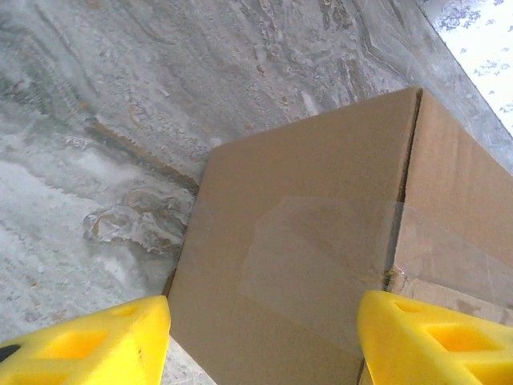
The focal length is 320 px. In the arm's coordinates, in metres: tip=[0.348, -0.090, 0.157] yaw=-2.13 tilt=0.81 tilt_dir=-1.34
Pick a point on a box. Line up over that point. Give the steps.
Box: pixel (332, 206)
Going straight down, the gripper lands at: (135, 261)
Gap right in the image ≈ 0.036 m
Gap up in the image ≈ 0.032 m
Image right, in the arm's axes = (cos(yaw), sin(yaw)) = (cos(-2.13), sin(-2.13)) = (-0.531, -0.848)
Image up, in the arm's axes = (-sin(yaw), cos(yaw)) = (0.848, -0.531)
Move = gap right × image right + gap up × image up = 0.036 × (-0.531, -0.848) + 0.032 × (0.848, -0.531) = (0.008, -0.048) m
New position = tip + move = (0.348, -0.090) + (0.008, -0.048) = (0.356, -0.138) m
Length of the move = √(0.008² + (-0.048)²) = 0.049 m
Lined up already (within 0.02 m)? 0.049 ≥ 0.02, so no
